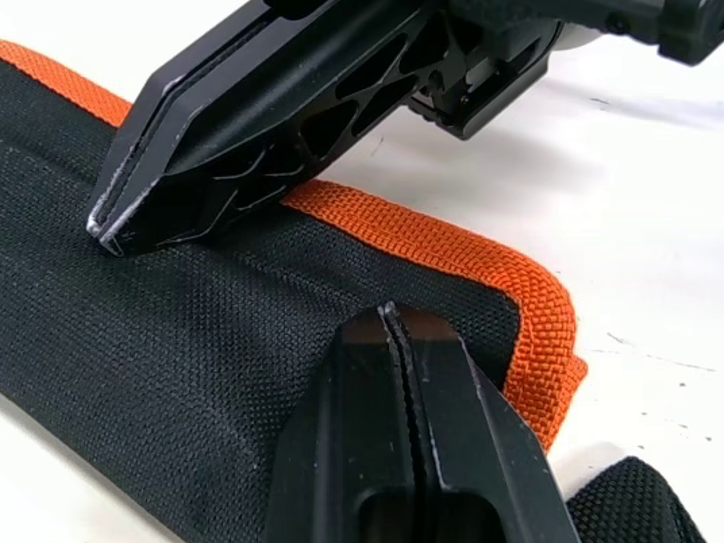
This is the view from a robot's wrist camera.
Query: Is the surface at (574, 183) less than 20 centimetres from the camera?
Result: yep
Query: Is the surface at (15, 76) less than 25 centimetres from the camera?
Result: yep
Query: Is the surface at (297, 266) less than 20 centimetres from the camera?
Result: yep
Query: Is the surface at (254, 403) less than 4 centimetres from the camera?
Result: nope
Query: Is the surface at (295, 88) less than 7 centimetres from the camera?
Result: nope
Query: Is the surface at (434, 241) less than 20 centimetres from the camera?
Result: yep
